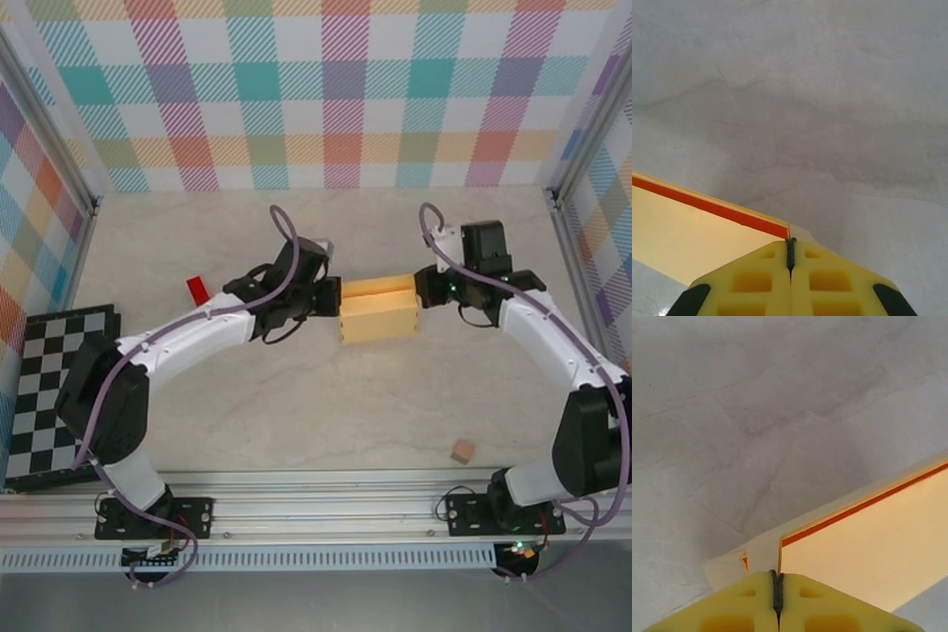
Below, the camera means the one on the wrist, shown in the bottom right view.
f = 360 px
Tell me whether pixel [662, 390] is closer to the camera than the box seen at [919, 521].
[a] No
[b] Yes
[a] No
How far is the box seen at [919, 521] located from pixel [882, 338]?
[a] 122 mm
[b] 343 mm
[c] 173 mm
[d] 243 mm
[d] 243 mm
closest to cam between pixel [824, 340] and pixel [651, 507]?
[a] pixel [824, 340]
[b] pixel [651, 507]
[b] pixel [651, 507]
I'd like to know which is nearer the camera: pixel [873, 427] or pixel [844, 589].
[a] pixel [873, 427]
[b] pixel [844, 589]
[b] pixel [844, 589]
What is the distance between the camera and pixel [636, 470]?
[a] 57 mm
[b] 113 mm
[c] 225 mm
[c] 225 mm
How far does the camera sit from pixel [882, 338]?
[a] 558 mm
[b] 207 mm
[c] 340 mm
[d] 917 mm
[c] 340 mm
